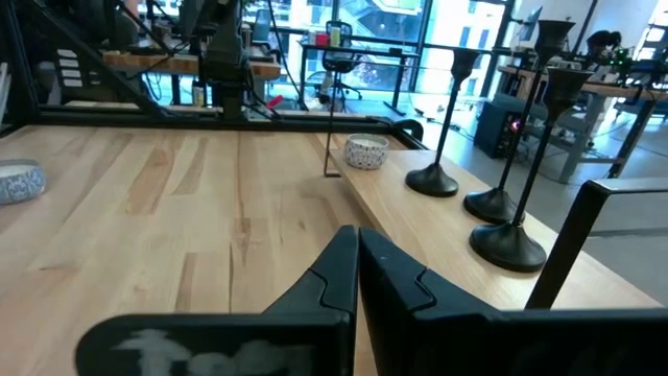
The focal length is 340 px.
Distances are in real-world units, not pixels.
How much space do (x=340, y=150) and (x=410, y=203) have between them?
176 mm

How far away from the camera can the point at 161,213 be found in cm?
40.5

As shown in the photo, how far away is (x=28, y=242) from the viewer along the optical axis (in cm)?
33.4

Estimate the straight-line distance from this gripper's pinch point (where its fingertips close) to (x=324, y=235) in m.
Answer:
0.294

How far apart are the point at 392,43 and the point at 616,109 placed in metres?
2.317

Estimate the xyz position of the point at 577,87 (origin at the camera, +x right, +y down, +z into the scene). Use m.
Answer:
(0.188, -0.077, 0.257)

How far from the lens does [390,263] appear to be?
3.08 inches

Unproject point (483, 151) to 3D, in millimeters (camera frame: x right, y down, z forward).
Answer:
(1588, -381, 3559)

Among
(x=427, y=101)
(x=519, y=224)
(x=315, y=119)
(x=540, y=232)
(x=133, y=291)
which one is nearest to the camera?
(x=133, y=291)

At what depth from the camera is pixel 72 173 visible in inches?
18.46

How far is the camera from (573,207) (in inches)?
5.70

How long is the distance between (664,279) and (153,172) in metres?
2.484

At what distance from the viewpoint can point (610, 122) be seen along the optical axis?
3.300 meters

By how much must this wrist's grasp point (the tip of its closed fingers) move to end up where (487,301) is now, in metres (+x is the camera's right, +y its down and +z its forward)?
(0.111, 0.070, 0.154)

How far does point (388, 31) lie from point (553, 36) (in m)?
3.997

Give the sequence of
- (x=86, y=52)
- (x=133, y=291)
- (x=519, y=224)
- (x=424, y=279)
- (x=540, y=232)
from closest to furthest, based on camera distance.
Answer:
(x=424, y=279), (x=133, y=291), (x=519, y=224), (x=540, y=232), (x=86, y=52)

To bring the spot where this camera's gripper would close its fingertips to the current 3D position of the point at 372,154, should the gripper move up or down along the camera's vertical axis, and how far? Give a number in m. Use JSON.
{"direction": "up", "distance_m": 0.065}

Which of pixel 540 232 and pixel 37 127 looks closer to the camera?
pixel 540 232

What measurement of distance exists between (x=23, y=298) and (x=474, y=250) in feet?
1.283

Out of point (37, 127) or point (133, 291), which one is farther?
point (37, 127)

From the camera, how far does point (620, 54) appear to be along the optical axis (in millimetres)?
2655

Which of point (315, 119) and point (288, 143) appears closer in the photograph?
point (288, 143)

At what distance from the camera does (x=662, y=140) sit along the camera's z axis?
375.8cm

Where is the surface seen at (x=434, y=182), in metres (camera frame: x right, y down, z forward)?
(0.128, -0.007, 0.427)

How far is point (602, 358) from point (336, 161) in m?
0.463

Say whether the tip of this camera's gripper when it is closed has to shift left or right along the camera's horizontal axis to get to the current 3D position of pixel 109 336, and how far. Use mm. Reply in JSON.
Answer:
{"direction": "left", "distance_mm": 34}

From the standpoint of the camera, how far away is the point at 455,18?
4016mm
